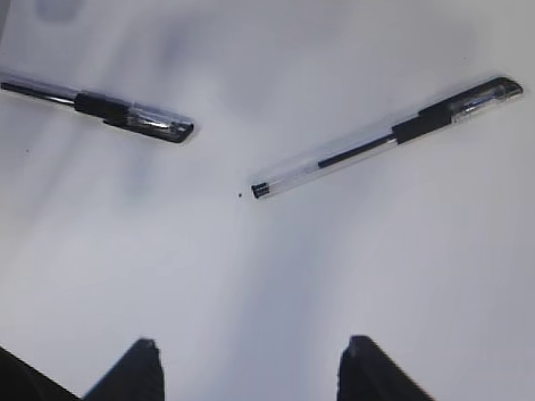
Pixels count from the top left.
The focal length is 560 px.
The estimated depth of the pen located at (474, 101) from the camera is 11.7 in.
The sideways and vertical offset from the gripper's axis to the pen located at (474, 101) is 4.9 in right and 0.6 in up.
